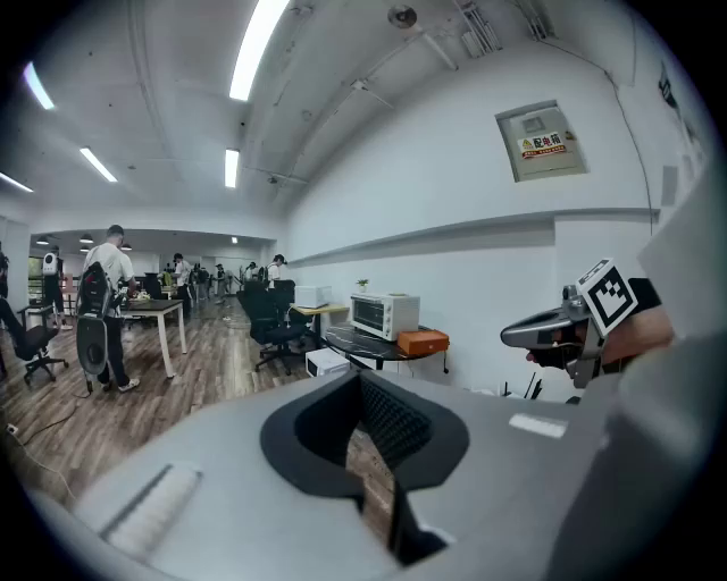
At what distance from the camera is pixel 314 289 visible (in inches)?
77.20

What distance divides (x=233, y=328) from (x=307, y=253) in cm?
225.9

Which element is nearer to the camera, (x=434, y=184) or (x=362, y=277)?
(x=434, y=184)

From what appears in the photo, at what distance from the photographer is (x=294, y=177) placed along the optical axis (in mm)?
2999

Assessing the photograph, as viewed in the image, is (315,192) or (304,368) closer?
(304,368)

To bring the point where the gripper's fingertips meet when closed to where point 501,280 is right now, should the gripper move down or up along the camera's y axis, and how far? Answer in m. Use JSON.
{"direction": "up", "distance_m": 0.097}

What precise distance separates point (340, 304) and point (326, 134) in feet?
8.299

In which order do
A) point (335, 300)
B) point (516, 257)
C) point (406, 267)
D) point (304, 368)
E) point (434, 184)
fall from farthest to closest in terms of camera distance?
point (335, 300)
point (304, 368)
point (406, 267)
point (434, 184)
point (516, 257)

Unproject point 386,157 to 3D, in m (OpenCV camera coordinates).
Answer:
(0.281, -1.361, 1.528)

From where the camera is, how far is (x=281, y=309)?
225.0cm

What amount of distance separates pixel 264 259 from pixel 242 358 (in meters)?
3.946

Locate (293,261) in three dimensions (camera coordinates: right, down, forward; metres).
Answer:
(-1.482, -0.583, 3.691)

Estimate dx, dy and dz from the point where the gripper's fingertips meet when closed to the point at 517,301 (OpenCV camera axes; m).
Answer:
(0.984, 0.034, 0.748)

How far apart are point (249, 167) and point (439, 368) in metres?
4.164

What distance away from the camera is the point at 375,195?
1.660 m

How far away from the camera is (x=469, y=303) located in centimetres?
110.5

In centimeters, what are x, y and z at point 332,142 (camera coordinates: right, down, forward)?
(-42.7, -226.2, 218.7)

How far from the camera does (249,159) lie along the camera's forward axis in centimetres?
247.7

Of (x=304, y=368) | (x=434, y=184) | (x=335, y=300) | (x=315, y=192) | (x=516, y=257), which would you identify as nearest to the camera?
(x=516, y=257)

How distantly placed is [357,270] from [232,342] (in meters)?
2.388

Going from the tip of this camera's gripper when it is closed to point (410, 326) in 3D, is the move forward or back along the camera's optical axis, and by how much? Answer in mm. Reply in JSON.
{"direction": "forward", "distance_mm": 907}

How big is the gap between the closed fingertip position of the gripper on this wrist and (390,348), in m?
0.841

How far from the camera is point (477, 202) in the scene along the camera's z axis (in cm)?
91.2

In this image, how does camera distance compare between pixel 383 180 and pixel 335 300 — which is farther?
pixel 335 300

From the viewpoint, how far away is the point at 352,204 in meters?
1.975

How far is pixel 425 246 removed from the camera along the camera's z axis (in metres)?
1.404

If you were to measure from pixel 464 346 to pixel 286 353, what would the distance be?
1.920 metres
